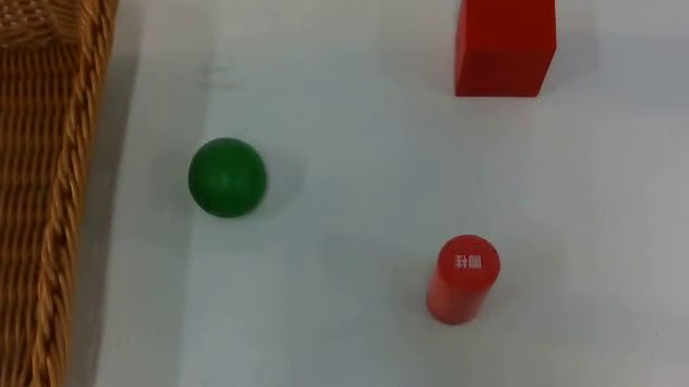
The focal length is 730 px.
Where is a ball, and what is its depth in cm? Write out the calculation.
Pixel: (227, 175)
Edge pixels: (187, 178), (267, 178)
Span in the image = 267 − 187 = 80 px
True span ≈ 4.4 cm
Depth = focal length × true span / span in the image = 730 × 4.4 / 80 = 40.2 cm
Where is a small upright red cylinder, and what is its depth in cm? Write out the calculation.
Pixel: (461, 281)
Edge pixels: (433, 269), (488, 289)
Span in the image = √((488 − 433)² + (289 − 269)²) = 59 px
True span ≈ 2.7 cm
Depth = focal length × true span / span in the image = 730 × 2.7 / 59 = 33.4 cm
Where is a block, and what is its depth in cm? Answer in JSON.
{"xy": [503, 39], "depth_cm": 39.4}
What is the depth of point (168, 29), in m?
0.476
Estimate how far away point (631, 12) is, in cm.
45.0
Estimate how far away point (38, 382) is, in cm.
34.0
